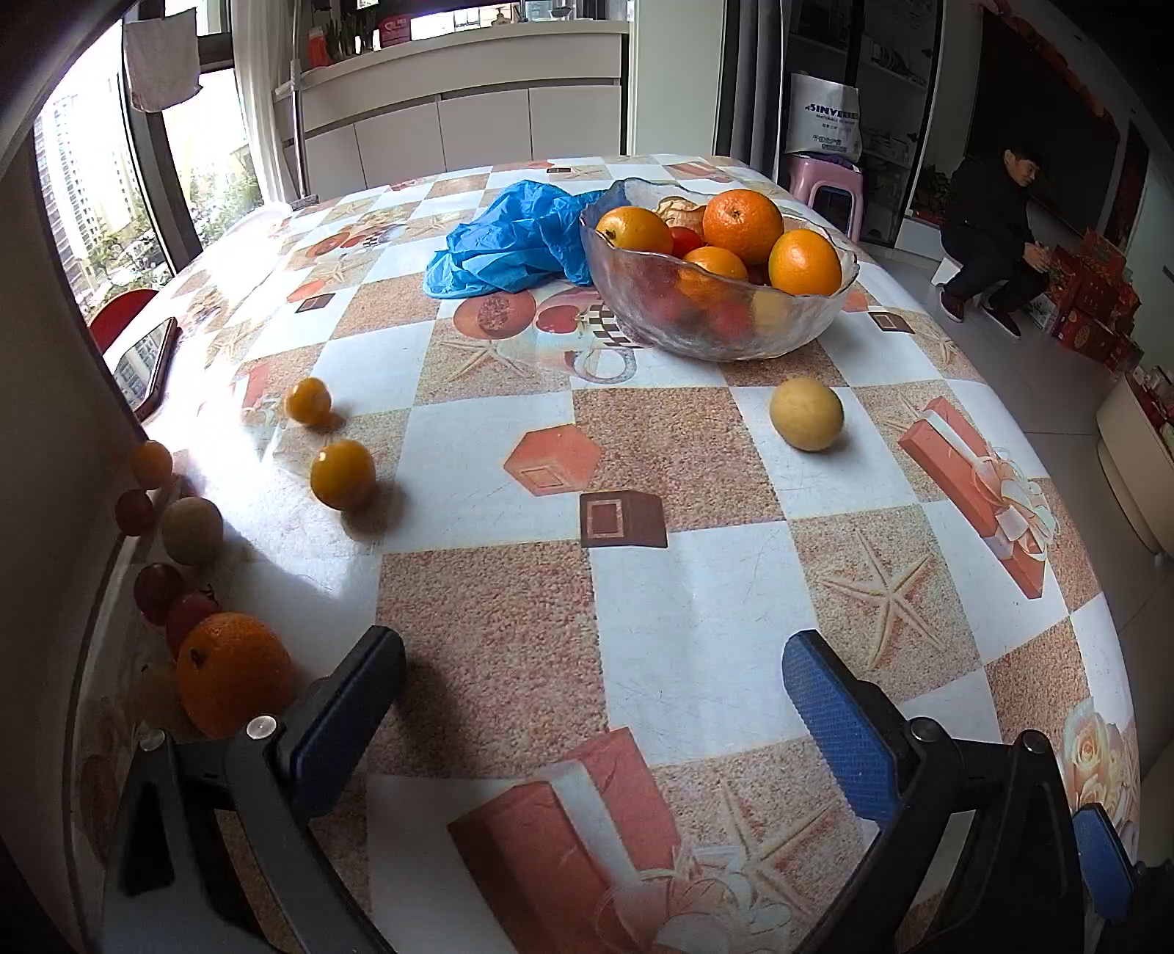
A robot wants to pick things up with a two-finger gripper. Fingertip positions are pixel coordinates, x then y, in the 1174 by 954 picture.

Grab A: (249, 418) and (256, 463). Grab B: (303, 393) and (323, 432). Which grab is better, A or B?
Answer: B

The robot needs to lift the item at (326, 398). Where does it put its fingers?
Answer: [[264, 438], [359, 379]]

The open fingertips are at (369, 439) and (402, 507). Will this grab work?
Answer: No

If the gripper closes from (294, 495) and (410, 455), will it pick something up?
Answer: Yes

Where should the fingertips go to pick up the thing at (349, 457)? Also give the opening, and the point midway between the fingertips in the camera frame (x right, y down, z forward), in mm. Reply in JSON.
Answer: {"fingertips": [[324, 534], [378, 445]], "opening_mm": 40, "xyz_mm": [-84, -5, 143]}

